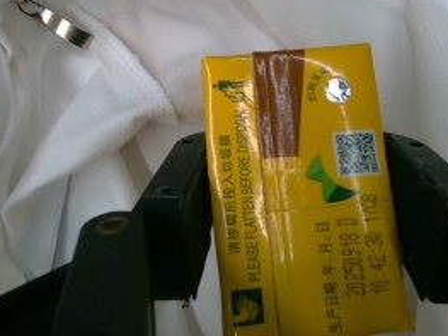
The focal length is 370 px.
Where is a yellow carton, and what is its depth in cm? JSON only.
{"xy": [312, 280], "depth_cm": 7.0}
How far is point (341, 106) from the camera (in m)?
0.082
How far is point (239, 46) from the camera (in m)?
0.175
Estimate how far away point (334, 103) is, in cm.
8.1
